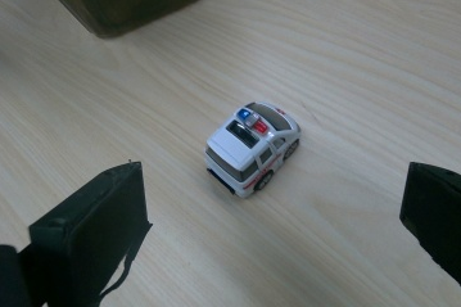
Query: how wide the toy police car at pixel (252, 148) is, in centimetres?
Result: 6.0 centimetres
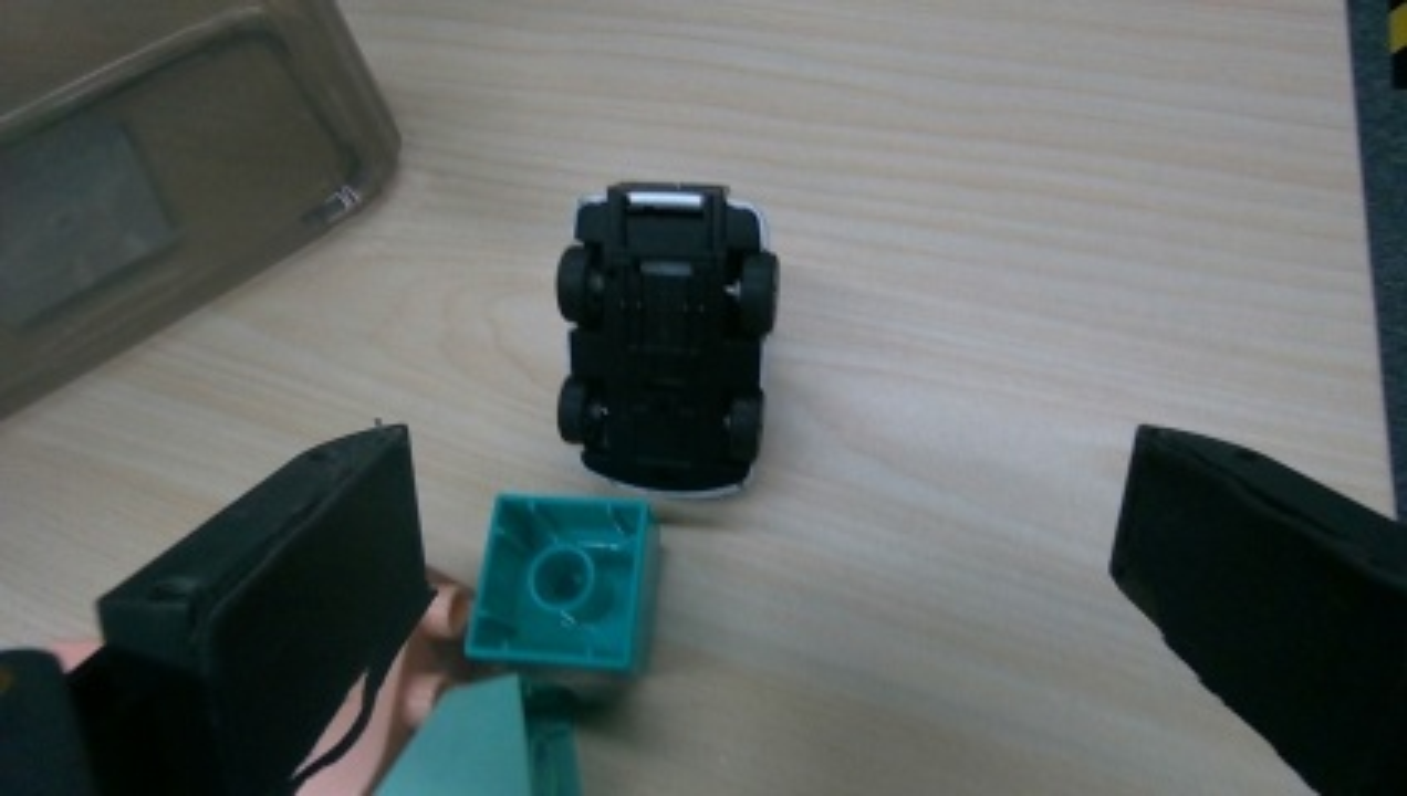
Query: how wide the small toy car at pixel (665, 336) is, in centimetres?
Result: 4.0 centimetres
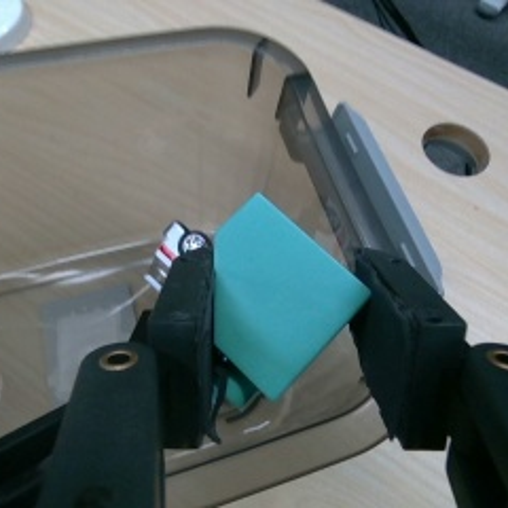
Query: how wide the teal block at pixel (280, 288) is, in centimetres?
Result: 2.9 centimetres
